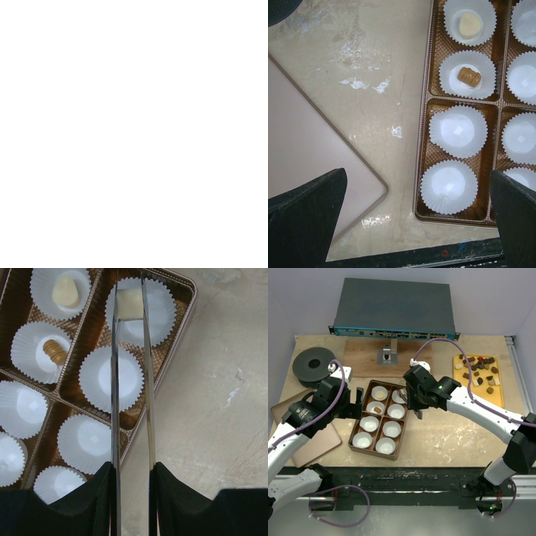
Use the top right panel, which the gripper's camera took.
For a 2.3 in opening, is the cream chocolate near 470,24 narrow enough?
yes

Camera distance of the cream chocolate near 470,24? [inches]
The cream chocolate near 470,24 sits about 13.1 in away.

